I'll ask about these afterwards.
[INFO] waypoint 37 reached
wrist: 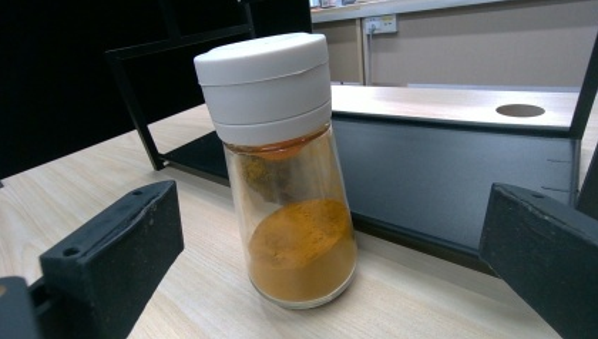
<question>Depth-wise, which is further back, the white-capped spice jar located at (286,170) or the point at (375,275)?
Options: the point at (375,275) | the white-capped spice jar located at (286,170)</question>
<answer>the point at (375,275)</answer>
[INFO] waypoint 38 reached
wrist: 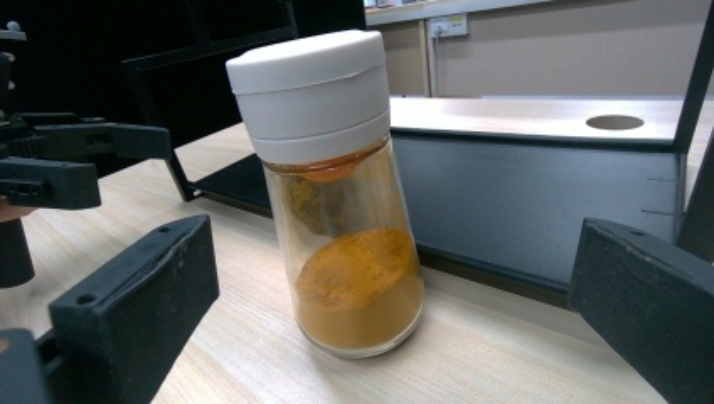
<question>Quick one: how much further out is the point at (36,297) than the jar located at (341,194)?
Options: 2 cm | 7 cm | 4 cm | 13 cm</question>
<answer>13 cm</answer>
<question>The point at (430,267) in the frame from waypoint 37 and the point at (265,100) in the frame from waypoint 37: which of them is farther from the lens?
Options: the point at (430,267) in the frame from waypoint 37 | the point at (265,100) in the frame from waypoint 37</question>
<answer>the point at (430,267) in the frame from waypoint 37</answer>
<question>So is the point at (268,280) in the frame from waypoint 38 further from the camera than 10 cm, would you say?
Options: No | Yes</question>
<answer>Yes</answer>
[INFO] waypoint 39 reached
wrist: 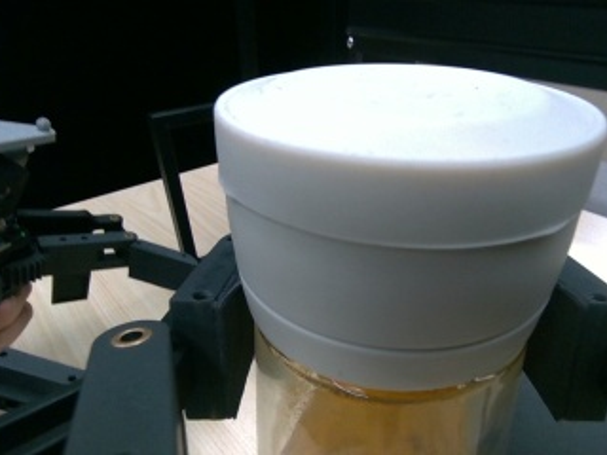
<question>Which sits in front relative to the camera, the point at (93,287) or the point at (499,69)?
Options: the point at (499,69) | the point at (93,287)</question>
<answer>the point at (499,69)</answer>
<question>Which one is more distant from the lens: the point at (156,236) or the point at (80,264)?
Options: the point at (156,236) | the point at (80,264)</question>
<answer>the point at (156,236)</answer>
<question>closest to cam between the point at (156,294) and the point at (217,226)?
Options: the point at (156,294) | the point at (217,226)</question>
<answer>the point at (156,294)</answer>
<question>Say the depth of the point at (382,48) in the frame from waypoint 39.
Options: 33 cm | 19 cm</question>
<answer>33 cm</answer>
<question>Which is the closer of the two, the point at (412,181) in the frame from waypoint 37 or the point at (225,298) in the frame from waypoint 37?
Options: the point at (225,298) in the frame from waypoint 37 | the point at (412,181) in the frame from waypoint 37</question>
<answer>the point at (225,298) in the frame from waypoint 37</answer>
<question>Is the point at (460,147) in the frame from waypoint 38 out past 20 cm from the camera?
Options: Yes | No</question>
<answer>Yes</answer>
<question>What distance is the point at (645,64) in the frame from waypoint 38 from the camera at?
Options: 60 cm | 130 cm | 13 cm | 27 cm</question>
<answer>130 cm</answer>
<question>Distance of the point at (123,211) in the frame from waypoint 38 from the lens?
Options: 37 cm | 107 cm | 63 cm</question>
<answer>37 cm</answer>
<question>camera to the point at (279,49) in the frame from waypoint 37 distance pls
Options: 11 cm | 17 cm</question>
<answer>11 cm</answer>
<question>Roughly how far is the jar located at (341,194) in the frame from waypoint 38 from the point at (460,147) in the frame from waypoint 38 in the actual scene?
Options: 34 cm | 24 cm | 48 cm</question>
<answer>24 cm</answer>
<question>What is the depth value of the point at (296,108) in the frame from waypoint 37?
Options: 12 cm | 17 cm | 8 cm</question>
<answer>12 cm</answer>
